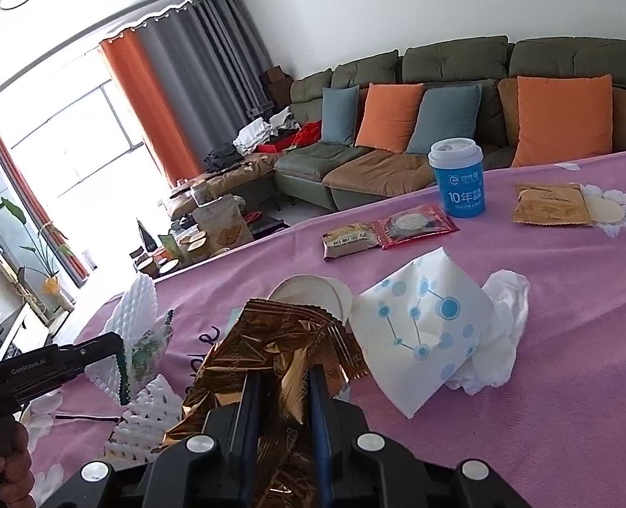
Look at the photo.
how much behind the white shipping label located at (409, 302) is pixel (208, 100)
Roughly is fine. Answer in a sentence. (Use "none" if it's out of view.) none
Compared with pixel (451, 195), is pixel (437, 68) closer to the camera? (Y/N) N.
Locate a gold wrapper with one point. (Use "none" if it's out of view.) (279, 356)
